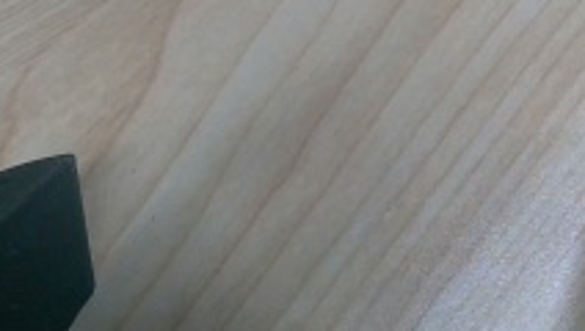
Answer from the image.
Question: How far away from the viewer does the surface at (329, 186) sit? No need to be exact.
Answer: 14 centimetres

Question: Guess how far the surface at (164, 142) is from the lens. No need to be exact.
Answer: 14 centimetres

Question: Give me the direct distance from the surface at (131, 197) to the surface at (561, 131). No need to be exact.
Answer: 10 centimetres

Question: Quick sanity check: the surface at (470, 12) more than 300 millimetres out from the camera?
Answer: No

